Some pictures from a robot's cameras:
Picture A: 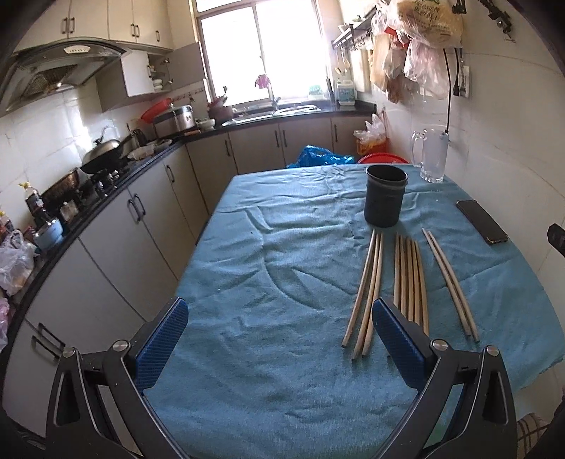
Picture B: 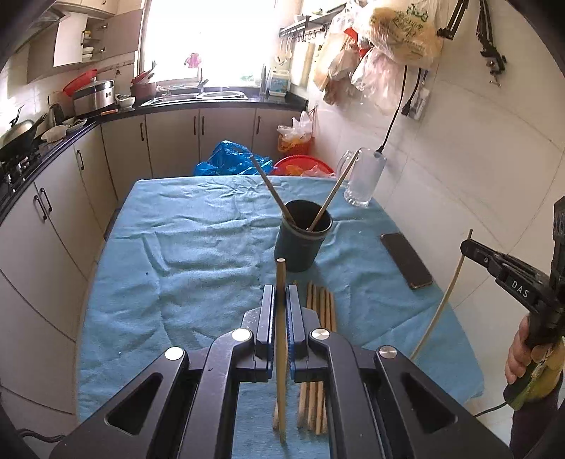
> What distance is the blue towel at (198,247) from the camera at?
approximately 15.1 in
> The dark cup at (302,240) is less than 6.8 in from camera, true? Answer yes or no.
no
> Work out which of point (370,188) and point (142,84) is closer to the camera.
point (370,188)
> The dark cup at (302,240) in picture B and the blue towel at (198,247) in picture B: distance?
approximately 7.7 in
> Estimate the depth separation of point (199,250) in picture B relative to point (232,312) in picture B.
approximately 2.9 in
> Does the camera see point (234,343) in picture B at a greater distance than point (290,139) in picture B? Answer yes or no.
no
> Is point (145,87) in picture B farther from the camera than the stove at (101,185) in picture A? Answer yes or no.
yes
